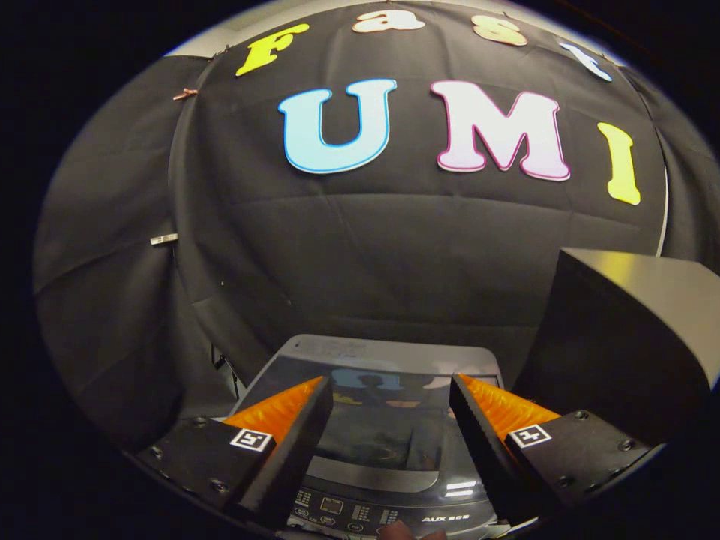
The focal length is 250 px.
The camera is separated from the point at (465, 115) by 45 centimeters.
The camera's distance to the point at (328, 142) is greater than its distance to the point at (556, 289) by 34 centimeters.
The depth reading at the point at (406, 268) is 62 centimeters.
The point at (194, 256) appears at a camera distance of 77 centimeters.
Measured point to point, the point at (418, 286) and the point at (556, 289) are 42 centimeters apart.
